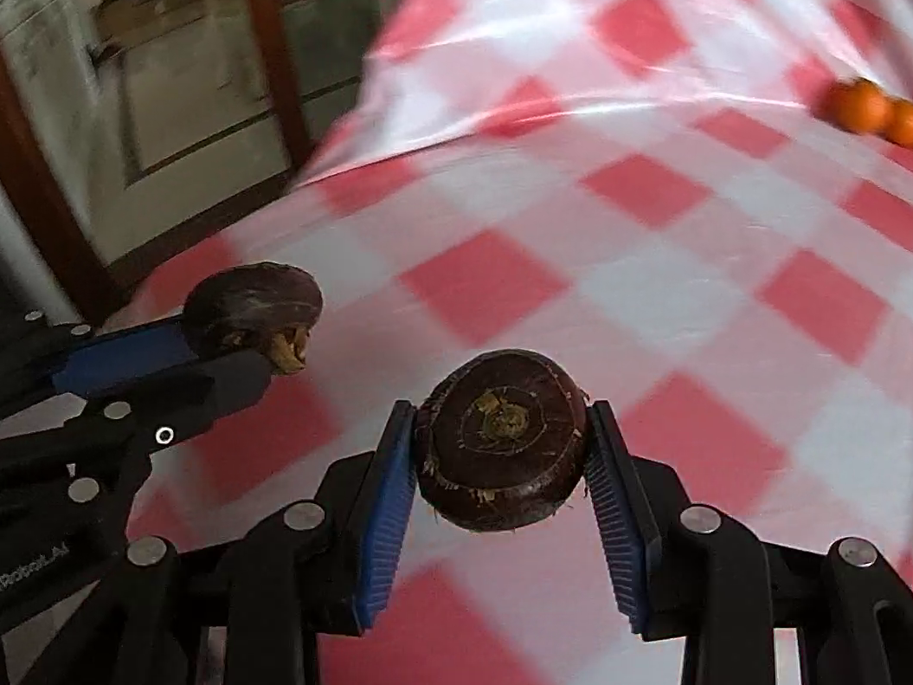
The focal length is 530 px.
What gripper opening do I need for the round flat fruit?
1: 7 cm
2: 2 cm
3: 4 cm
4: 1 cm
3
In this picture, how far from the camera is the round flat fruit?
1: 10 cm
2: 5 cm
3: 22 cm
1
